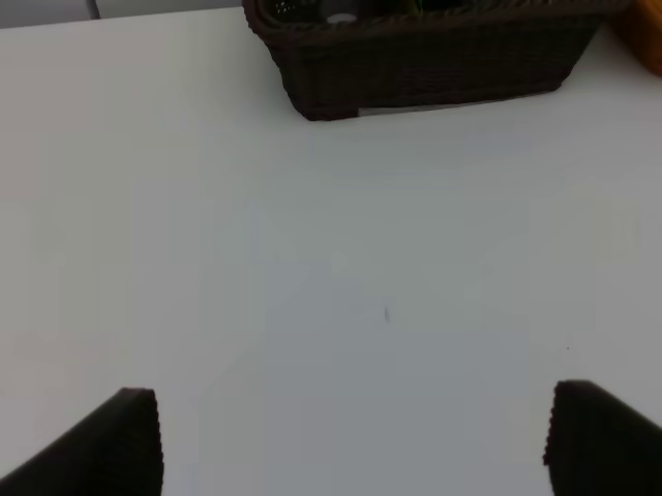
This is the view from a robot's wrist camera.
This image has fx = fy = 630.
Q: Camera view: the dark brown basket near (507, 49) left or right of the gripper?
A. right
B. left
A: A
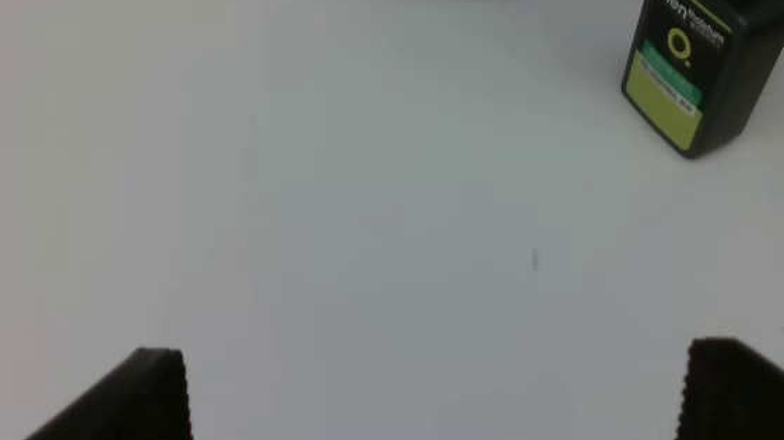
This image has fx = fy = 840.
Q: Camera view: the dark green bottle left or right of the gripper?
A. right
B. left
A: A
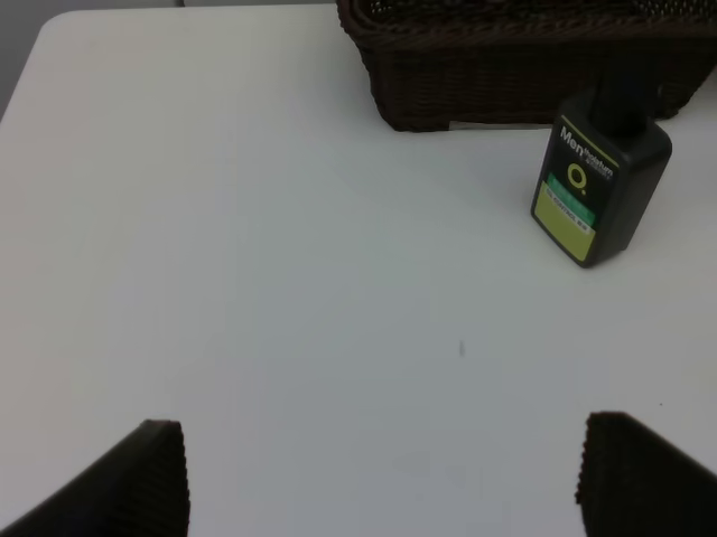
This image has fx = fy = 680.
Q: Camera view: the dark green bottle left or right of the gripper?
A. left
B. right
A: B
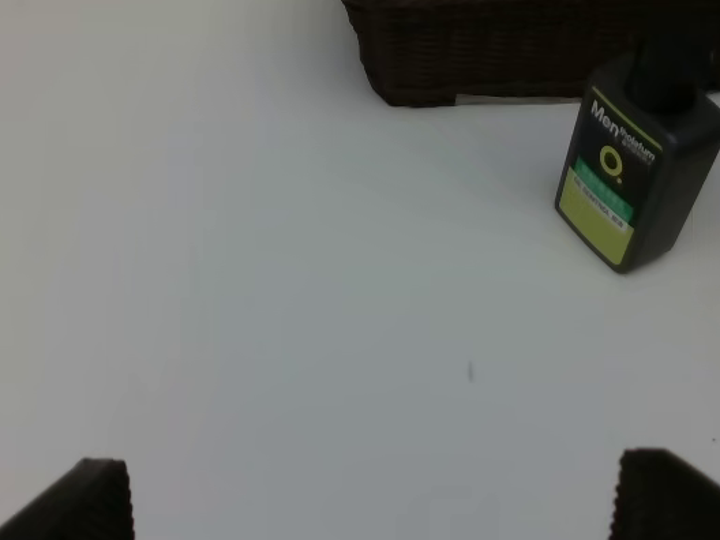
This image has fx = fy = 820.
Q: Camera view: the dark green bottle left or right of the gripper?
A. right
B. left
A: A
